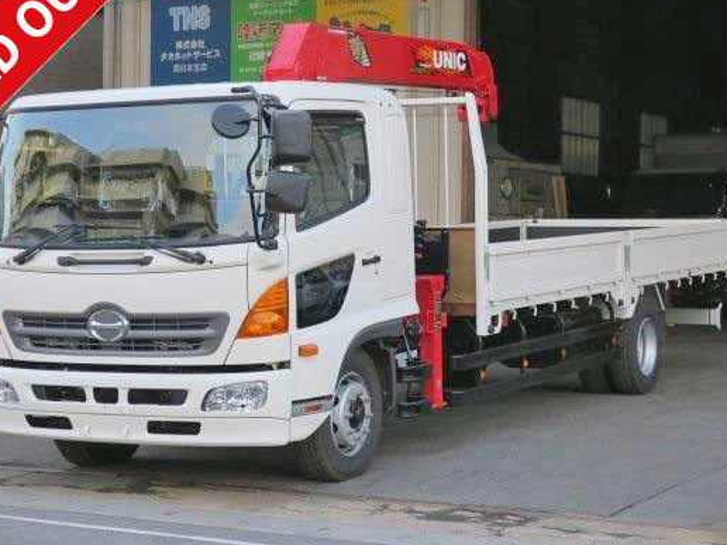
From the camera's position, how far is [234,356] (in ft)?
32.5

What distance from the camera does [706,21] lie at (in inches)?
1490

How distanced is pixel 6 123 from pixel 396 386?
342 centimetres

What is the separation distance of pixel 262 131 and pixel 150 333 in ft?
4.92

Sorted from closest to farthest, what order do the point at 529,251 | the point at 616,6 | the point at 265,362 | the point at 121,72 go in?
1. the point at 265,362
2. the point at 529,251
3. the point at 121,72
4. the point at 616,6

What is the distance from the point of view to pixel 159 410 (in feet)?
32.7

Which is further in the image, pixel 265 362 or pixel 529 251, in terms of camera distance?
pixel 529 251

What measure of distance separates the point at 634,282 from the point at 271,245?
6.11 m

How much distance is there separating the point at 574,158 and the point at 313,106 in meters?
23.0

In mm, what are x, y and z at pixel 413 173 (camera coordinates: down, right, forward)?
(-837, 425, 13035)

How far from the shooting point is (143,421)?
10.0 m

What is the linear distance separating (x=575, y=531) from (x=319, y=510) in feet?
5.71

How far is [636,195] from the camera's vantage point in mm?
27729

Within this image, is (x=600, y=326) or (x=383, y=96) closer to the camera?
(x=383, y=96)

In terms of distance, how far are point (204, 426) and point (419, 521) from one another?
4.97ft

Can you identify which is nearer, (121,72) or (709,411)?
(709,411)

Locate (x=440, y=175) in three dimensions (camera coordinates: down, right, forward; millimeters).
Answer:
(-1158, 915, 18287)

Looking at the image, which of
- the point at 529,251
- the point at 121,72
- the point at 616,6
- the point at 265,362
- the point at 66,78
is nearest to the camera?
the point at 265,362

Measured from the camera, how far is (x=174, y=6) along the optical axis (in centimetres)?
2240

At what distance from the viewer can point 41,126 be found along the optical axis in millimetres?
10627

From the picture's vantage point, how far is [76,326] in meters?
10.2

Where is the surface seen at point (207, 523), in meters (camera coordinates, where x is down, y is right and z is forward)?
(1.58, -0.98, 9.64)

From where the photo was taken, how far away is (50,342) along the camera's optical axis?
1034cm
